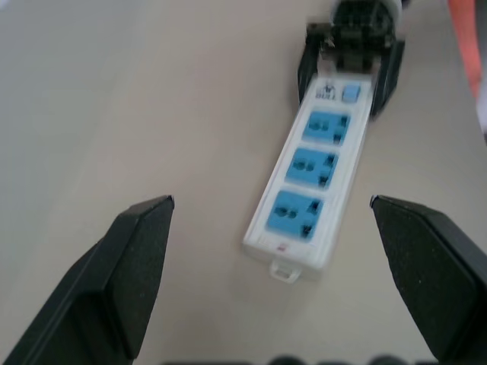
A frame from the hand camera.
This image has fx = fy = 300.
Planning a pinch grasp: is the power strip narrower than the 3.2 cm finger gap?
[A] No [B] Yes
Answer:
[A]
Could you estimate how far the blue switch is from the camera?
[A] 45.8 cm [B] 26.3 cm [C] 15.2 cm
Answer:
[B]
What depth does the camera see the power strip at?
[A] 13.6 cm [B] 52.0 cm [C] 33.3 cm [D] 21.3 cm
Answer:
[D]
